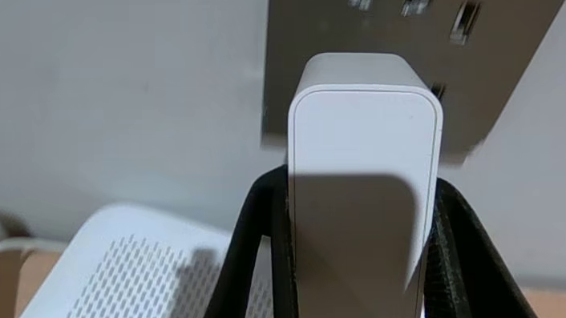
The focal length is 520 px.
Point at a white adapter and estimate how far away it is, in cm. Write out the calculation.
Position in the image: (367, 117)
Edges: (289, 195), (434, 195)
Size in the image = 434 − 289 = 145 px
Physical size ≈ 2.9 cm
Distance = focal length × physical size / size in the image = 520 × 2.9 / 145 = 10.4 cm
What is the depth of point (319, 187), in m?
0.103
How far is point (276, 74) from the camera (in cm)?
18.4
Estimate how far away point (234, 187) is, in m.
0.238
